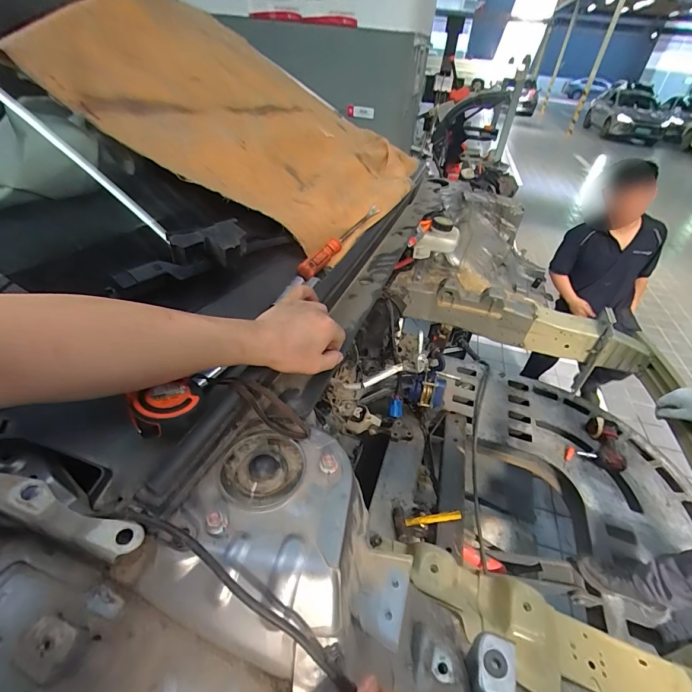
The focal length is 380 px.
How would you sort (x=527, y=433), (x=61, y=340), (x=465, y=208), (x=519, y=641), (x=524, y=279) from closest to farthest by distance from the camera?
(x=61, y=340) → (x=519, y=641) → (x=465, y=208) → (x=524, y=279) → (x=527, y=433)

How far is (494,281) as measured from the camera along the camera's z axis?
147.3 centimetres

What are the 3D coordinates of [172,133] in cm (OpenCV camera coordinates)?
(-31.8, -38.9, 69.1)

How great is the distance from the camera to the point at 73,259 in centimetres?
46.6

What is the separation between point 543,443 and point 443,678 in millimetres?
1684

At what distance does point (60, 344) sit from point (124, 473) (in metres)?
0.149

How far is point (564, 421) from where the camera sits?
201.7 centimetres

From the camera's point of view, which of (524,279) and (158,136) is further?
(524,279)

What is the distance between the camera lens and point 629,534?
5.222 ft

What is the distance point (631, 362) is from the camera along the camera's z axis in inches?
53.49

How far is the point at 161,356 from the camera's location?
34.1 cm

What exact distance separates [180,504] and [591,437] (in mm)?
2147

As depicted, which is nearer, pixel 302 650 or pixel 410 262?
pixel 302 650

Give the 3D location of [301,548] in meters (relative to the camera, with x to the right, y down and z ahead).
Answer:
(-0.040, 0.183, 0.342)

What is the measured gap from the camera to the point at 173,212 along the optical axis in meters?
0.564

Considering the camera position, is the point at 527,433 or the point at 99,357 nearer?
the point at 99,357

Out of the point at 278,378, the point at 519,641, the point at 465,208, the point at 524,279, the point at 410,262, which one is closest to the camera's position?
the point at 278,378

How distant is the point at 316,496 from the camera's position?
381 millimetres

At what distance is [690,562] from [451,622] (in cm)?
117.7

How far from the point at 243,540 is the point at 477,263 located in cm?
132.5

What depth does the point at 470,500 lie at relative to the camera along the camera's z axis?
1.999m

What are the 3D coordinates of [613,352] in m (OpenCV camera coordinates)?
(0.958, 0.022, 1.353)
